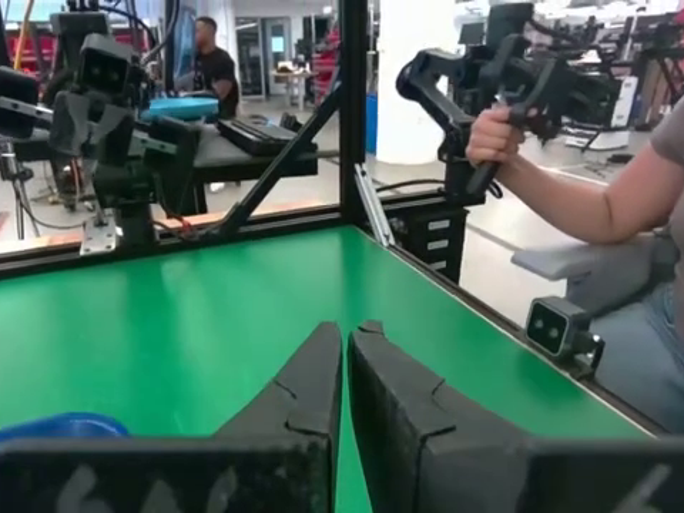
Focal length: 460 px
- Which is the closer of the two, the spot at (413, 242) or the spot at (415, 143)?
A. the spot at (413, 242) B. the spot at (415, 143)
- A
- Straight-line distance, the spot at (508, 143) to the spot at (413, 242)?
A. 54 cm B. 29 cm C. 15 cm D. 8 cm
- B
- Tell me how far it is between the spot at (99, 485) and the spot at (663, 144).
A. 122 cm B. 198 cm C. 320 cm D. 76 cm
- D
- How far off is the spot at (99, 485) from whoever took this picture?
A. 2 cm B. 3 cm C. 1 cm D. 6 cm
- B
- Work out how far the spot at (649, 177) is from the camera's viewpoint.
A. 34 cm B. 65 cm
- B
